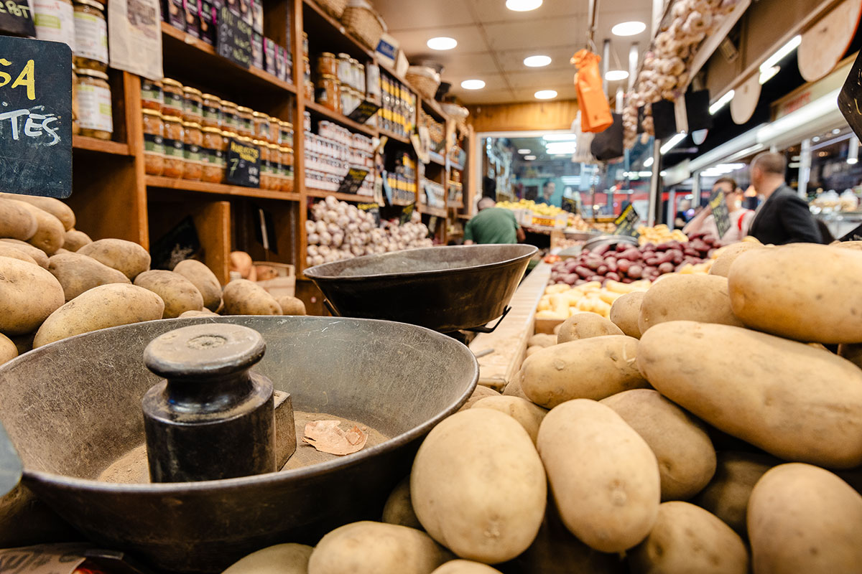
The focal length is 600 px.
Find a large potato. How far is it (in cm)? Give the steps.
Position in the image: (479, 486)
Endpoints: (462, 412), (496, 562)
Size in pixels = sqrt((496 - 462)^2 + (562 - 412)^2) = 154 px
Physical size ≈ 9.5 cm
Distance = focal length * physical size / size in pixels = 600 * 9.5 / 154 = 37.0 cm
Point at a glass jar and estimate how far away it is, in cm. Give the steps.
Position in the image: (94, 104)
Endpoints: (89, 69), (99, 138)
Size in pixels = sqrt((99 - 89)^2 + (138 - 69)^2) = 70 px
Physical size ≈ 11.4 cm
Distance = focal length * physical size / size in pixels = 600 * 11.4 / 70 = 97.7 cm
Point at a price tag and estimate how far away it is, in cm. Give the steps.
Position in the image: (233, 38)
Endpoints: (224, 6), (243, 67)
Size in pixels = sqrt((243 - 224)^2 + (67 - 6)^2) = 64 px
Physical size ≈ 13.7 cm
Distance = focal length * physical size / size in pixels = 600 * 13.7 / 64 = 128.4 cm
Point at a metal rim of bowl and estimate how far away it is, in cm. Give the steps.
Position in the image: (258, 477)
Endpoints: (26, 473), (468, 397)
Size in pixels = sqrt((468 - 26)^2 + (473 - 397)^2) = 448 px
Physical size ≈ 26.0 cm
Distance = focal length * physical size / size in pixels = 600 * 26.0 / 448 = 34.8 cm
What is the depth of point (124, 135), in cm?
106.9
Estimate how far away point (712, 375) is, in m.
0.413
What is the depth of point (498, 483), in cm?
36.5
